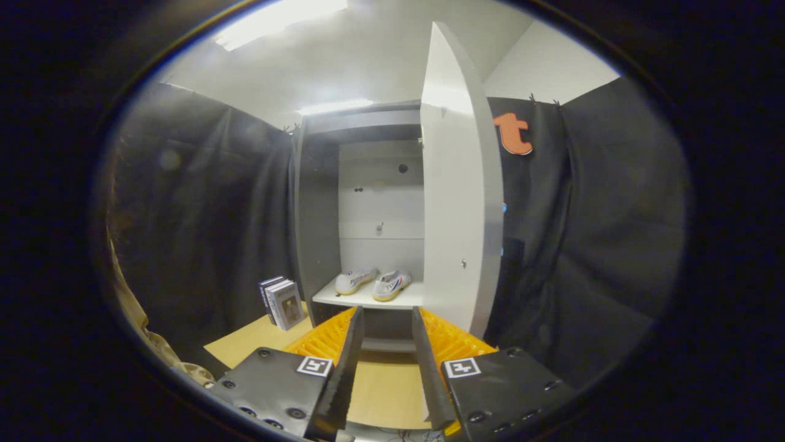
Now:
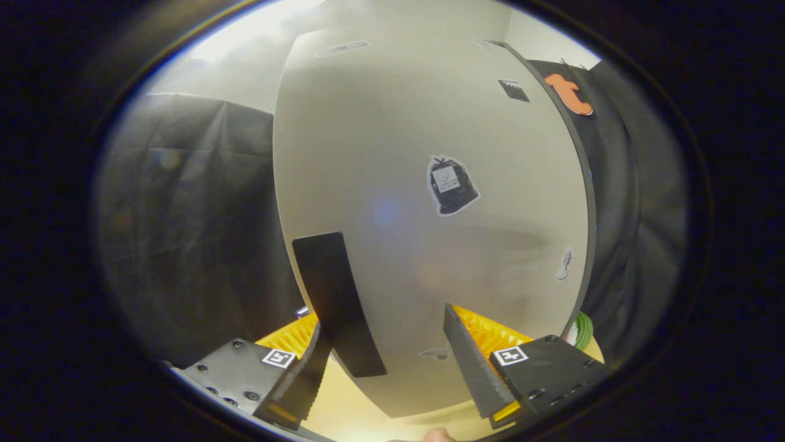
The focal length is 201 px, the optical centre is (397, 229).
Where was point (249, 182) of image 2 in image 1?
[238, 180]
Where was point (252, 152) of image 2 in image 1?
[244, 154]
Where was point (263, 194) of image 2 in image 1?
[244, 193]
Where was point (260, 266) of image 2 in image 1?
[234, 247]
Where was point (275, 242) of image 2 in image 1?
[247, 231]
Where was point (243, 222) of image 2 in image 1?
[227, 212]
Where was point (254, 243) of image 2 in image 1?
[232, 229]
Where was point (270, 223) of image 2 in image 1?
[246, 216]
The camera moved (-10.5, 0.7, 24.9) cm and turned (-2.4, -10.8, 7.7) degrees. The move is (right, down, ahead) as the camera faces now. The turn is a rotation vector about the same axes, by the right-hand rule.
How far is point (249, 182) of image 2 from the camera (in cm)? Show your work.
Same point in image 1: (238, 180)
Lens distortion: too large to triangulate
Depth by eye ≈ 59.7 cm
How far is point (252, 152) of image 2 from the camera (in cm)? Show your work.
Same point in image 1: (244, 154)
Lens distortion: too large to triangulate
Depth by eye ≈ 60.0 cm
